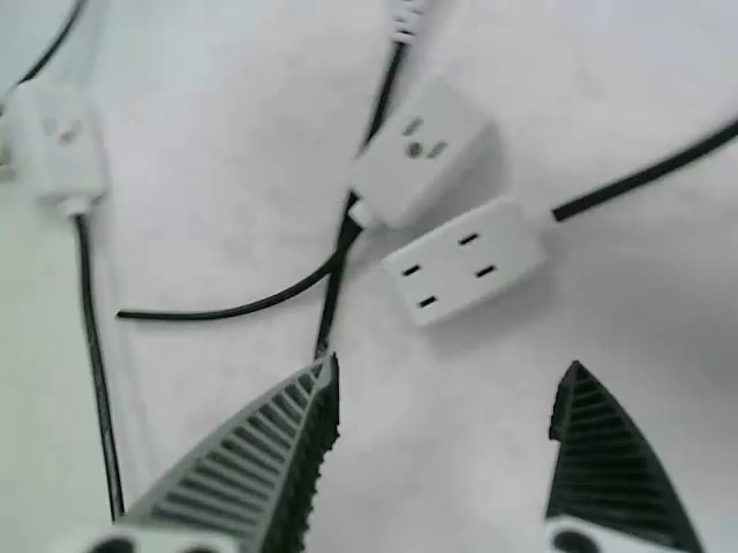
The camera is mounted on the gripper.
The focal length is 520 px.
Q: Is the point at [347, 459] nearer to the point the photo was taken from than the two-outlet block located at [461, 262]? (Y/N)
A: N.
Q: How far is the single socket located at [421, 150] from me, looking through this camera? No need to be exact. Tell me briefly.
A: About 170 mm from the camera.
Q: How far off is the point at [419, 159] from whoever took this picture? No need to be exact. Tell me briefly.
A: Roughly 171 mm from the viewpoint.
